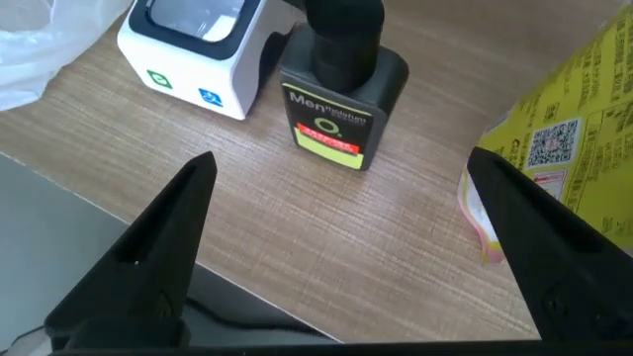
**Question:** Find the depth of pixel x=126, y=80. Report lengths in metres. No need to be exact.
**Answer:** 0.27 m

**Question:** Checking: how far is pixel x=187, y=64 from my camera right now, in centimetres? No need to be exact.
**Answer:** 21 cm

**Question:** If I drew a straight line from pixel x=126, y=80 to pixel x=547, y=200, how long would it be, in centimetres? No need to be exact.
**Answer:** 31 cm

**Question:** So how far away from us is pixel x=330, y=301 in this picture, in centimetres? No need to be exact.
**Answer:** 22 cm

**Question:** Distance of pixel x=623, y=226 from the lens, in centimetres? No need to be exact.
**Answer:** 10 cm

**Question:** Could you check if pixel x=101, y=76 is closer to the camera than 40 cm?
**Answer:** Yes

